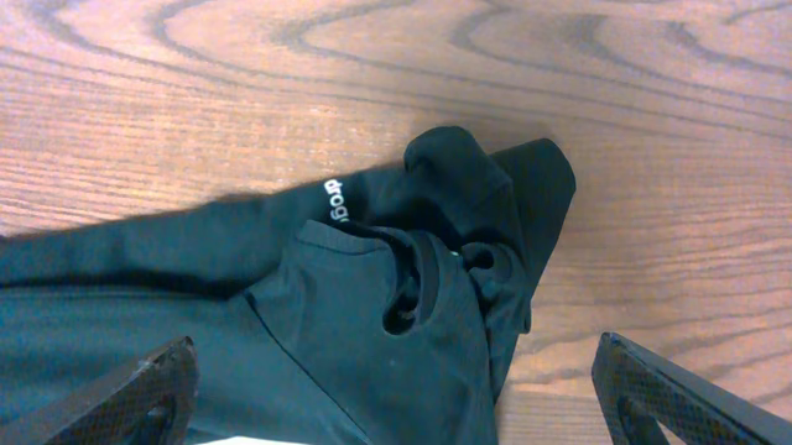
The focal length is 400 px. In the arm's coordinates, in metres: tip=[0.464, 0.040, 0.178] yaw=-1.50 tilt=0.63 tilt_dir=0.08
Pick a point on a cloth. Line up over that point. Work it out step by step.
Cloth: pixel (344, 286)
Going straight down, the gripper lands at: (393, 327)
Gap right in the image ≈ -0.032 m
Gap up in the image ≈ 0.025 m
Image right, in the arm's axes = (cos(yaw), sin(yaw)) = (cos(-1.50), sin(-1.50)) = (0.071, -0.997)
Image up, in the arm's axes = (-sin(yaw), cos(yaw)) = (0.997, 0.071)
Move = gap right * image right + gap up * image up = -0.032 * (0.071, -0.997) + 0.025 * (0.997, 0.071) = (0.023, 0.034) m
New position = tip + move = (0.464, 0.040) + (0.023, 0.034) = (0.487, 0.074) m
Distance to move = sqrt(0.023^2 + 0.034^2) = 0.041 m
Lined up before the move (within 0.02 m)? 0.041 >= 0.02, so no
